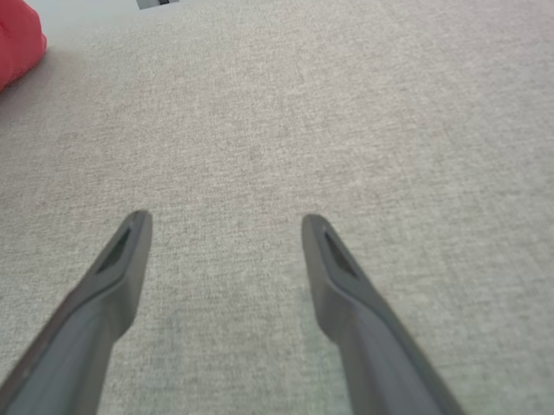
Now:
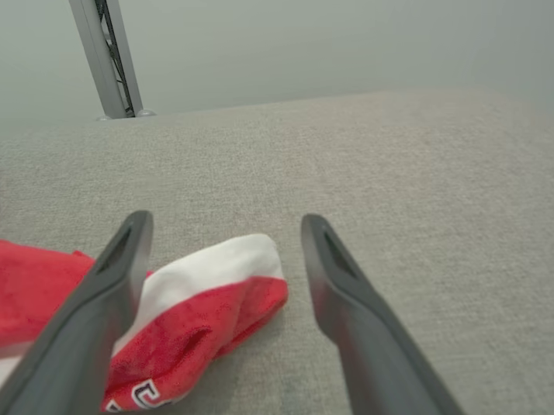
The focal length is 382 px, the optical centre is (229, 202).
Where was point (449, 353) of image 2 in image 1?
[543, 136]
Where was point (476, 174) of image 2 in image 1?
out of view
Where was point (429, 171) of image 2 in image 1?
out of view
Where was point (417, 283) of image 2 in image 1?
[504, 84]
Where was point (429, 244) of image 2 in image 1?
[514, 53]
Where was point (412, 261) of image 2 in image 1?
[496, 67]
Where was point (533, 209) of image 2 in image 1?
out of view
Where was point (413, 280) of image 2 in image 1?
[498, 82]
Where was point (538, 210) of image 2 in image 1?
out of view
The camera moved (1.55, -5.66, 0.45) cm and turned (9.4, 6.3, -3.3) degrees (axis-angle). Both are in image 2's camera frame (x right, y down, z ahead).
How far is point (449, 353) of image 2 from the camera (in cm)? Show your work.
In image 1: (543, 136)
Lens distortion: too large to triangulate
Depth ≈ 15.5 cm
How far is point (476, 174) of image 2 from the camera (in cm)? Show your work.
In image 1: out of view, so can't triangulate
Depth ≈ 25.0 cm
